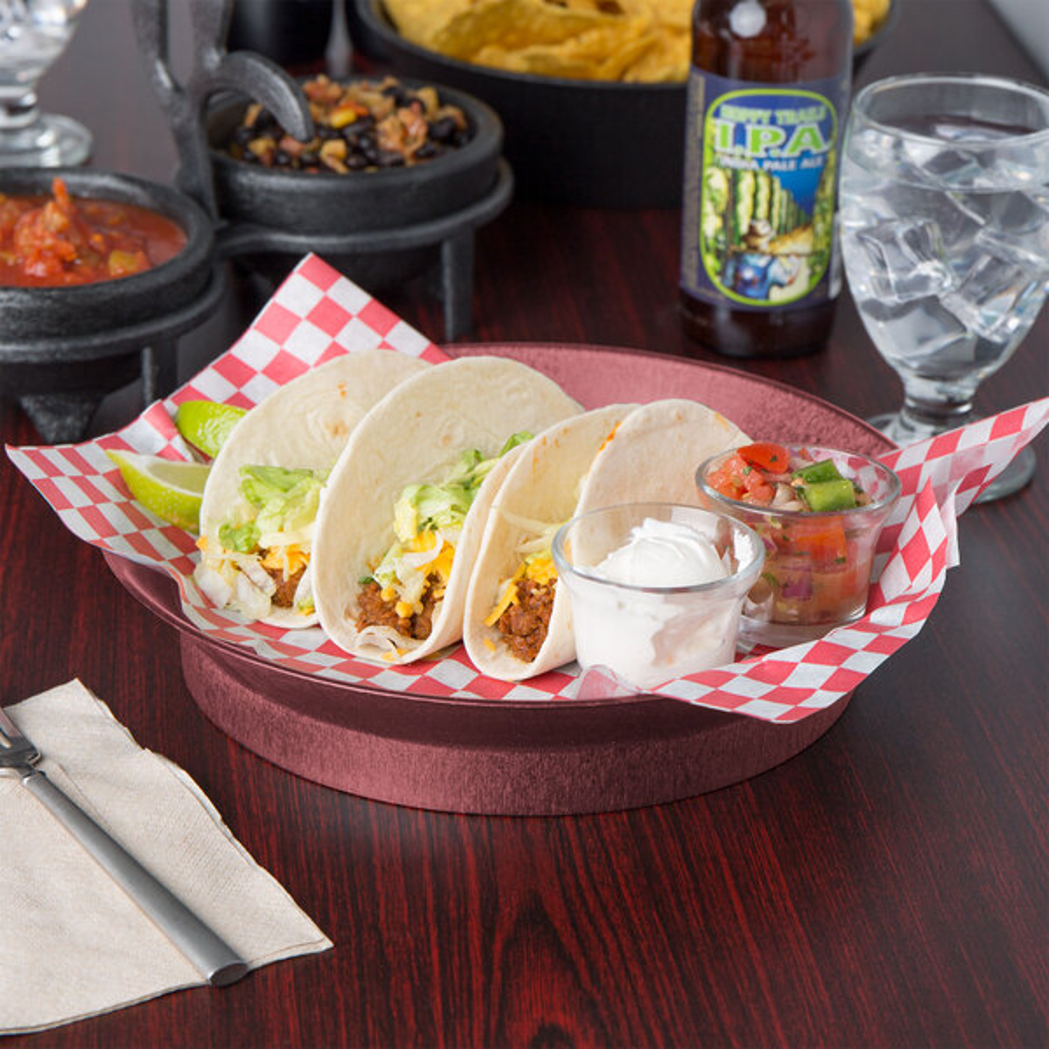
Query: Please tell me the depth of the clear plastic cup of sour cream at <656, 588> as seen from the camera. Answer in mm. Format: JSON
Result: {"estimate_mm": 708}
Query: Please tell me the depth of the point at <495, 320> as seen from the camera. Answer in mm. Format: JSON
Result: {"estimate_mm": 1054}
Query: Please tell me the depth of the clear plastic cup of pico de gallo at <803, 532> as seen from the camera. Answer in mm. Format: JSON
Result: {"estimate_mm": 762}
Query: Please tell me the depth of the flour tortilla at <415, 458> as seen from the camera. Answer in mm. Format: JSON
Result: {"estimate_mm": 815}
Query: Please tell me the depth of the cast iron bowl of black beans at <357, 158> as seen from the camera. Answer in mm. Format: JSON
Result: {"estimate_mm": 990}
Query: Please tell me the depth of the point at <714, 614> as seen from the camera. Answer in mm. Format: JSON
Result: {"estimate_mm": 728}
Query: Give the depth of the point at <841, 770> relative to the camera. Answer in mm. Format: JSON
Result: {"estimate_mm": 749}
Query: Say the depth of the point at <513, 597>. Answer in mm. Format: JSON
Result: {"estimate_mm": 769}
